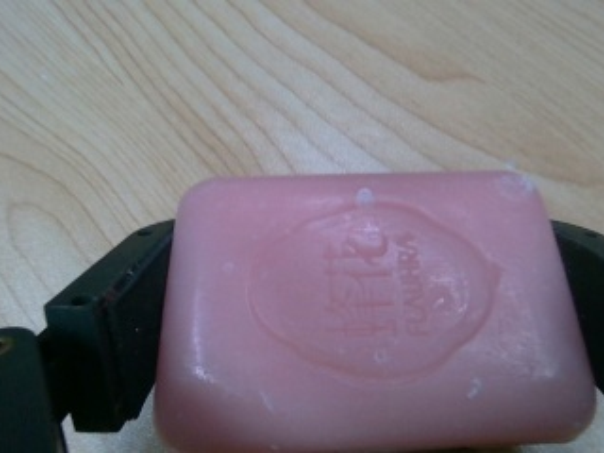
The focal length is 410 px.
How much more remote from the camera is point (304, 172) than point (421, 206)? Report lengths in millimeters. No need to be exact. Reply in plain English.
From the camera, point (304, 172) is more distant than point (421, 206) by 43 mm.
Camera-to-point (178, 25) range? Report lengths in millimeters. No need to be exact. Reply in plain English.
The distance from the camera to point (178, 25) comes out to 141 mm.
Which of point (297, 221) or point (172, 129) is the shorter distance from the camera? Reply in plain English.
For point (297, 221) versus point (172, 129), closer to the camera is point (297, 221).
Compute the depth of point (206, 384) in camera coordinates. Report lengths in millimeters. No need to be exact. Reply in plain English.
The image puts point (206, 384) at a depth of 64 mm.
Does point (83, 246) sit beyond the 80 mm mark from the camera? Reply YES or NO.
YES.
Kindly provide the distance between point (178, 25) and point (304, 172). Report lengths in millimeters. No need to be exact. Reply in plain English.
Taking depth into account, point (178, 25) and point (304, 172) are 73 mm apart.
